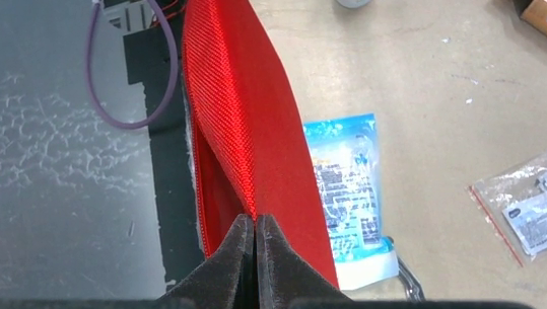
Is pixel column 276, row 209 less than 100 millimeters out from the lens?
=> no
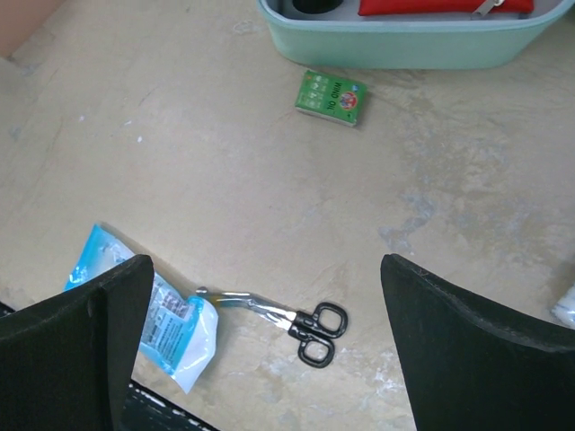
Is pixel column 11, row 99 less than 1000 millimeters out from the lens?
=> yes
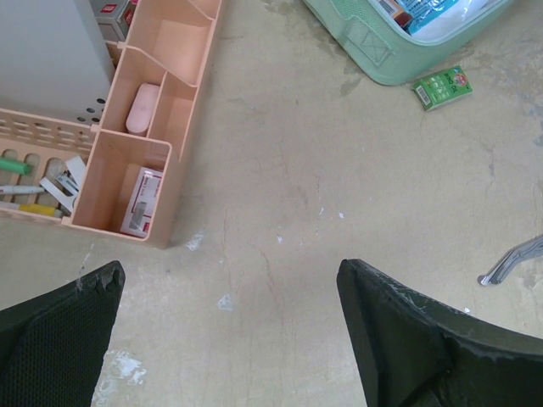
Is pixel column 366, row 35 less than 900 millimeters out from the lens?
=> yes
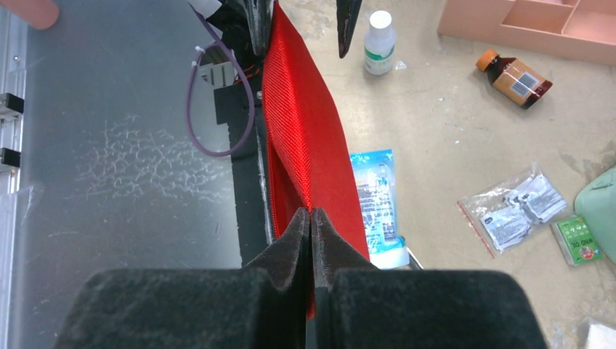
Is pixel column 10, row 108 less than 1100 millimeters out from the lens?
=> yes
